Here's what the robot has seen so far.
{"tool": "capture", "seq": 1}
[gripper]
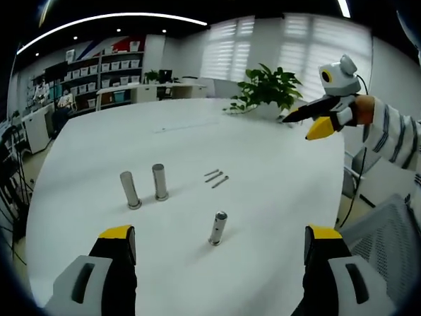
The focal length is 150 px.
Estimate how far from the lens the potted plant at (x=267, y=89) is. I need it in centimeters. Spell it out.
seventy-nine centimetres

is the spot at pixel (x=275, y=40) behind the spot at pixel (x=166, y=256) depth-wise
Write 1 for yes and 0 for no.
1

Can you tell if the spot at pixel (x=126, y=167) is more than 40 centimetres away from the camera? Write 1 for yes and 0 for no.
0

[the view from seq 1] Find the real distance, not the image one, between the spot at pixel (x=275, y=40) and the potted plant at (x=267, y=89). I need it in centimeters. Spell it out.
two hundred thirty-two centimetres

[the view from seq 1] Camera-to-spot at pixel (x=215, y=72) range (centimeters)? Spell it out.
three hundred thirty-eight centimetres

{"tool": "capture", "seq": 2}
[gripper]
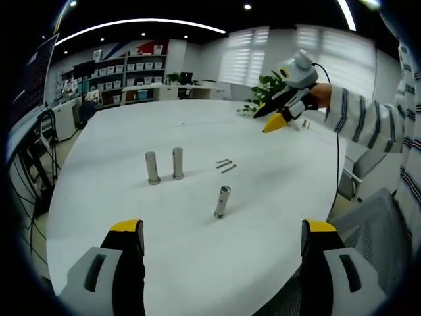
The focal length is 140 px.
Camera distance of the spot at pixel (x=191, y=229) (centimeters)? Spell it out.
nineteen centimetres

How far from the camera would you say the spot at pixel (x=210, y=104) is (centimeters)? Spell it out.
one hundred one centimetres

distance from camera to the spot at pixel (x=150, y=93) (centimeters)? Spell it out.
three hundred ninety-four centimetres

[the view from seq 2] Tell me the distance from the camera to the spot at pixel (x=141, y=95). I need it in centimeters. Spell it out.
three hundred eighty centimetres

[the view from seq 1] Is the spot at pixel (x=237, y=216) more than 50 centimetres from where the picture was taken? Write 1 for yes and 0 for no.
0

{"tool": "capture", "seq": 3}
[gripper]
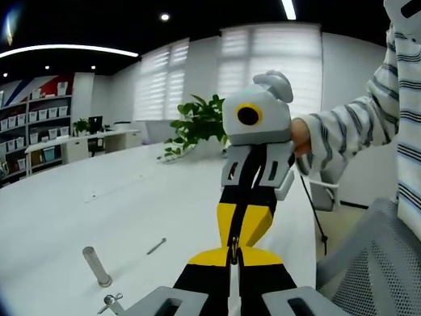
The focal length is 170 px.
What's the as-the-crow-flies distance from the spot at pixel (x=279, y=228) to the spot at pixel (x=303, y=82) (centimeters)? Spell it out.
two hundred thirty-nine centimetres

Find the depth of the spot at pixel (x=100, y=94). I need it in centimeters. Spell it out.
four hundred thirty-seven centimetres

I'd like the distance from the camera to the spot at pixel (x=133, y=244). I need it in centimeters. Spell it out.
twenty-seven centimetres

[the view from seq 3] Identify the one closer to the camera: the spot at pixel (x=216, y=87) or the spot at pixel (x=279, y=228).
the spot at pixel (x=279, y=228)

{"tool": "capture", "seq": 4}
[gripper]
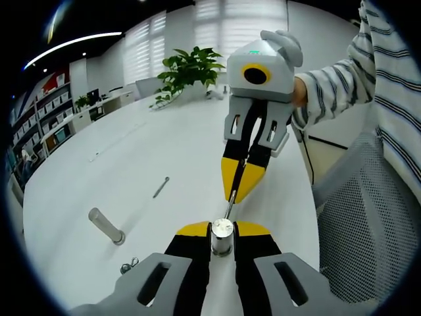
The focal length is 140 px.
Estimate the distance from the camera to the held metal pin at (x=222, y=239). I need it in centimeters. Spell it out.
eleven centimetres

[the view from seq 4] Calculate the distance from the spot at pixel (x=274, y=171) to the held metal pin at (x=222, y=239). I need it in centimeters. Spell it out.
twenty centimetres

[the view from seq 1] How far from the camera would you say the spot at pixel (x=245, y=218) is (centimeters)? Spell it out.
twenty-three centimetres

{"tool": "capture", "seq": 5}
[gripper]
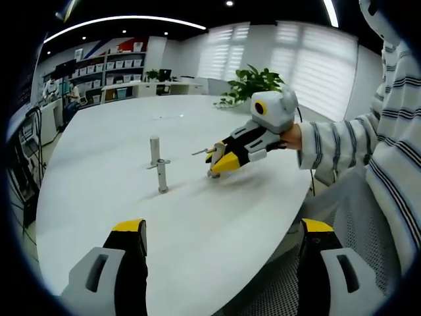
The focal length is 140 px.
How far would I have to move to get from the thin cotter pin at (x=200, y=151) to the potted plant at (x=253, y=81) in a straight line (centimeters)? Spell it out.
seventy-three centimetres

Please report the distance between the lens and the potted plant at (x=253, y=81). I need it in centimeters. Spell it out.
eighty-one centimetres

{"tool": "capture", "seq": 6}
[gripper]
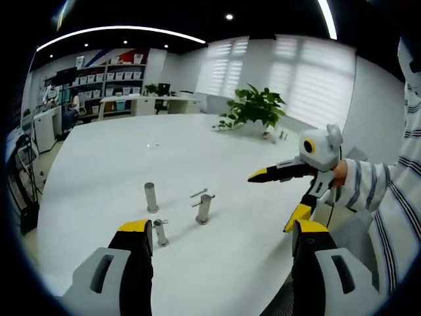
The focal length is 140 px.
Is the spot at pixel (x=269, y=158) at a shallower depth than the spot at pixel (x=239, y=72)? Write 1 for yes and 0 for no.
1

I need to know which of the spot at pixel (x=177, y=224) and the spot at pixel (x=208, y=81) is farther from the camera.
the spot at pixel (x=208, y=81)

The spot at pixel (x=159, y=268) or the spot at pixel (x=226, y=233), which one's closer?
the spot at pixel (x=159, y=268)

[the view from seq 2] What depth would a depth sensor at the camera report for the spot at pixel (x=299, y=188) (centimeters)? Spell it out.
thirty-one centimetres

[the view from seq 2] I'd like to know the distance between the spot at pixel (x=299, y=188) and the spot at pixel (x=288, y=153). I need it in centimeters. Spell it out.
twenty-one centimetres

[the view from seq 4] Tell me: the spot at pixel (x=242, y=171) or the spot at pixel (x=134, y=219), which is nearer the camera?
the spot at pixel (x=242, y=171)

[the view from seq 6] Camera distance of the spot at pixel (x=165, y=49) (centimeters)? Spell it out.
three hundred seventy-one centimetres

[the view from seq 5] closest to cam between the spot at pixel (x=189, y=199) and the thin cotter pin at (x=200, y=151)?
the spot at pixel (x=189, y=199)

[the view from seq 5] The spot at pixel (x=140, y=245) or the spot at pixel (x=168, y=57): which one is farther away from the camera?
the spot at pixel (x=168, y=57)

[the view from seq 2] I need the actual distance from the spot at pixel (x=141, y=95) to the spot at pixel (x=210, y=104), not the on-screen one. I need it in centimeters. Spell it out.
four hundred twenty centimetres

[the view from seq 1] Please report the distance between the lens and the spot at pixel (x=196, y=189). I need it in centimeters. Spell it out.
twenty-nine centimetres

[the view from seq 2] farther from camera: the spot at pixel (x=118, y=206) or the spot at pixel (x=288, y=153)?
the spot at pixel (x=288, y=153)

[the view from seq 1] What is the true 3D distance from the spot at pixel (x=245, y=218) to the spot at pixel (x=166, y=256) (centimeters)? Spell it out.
fourteen centimetres

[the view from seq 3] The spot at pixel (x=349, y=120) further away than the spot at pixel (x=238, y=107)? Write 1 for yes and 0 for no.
1

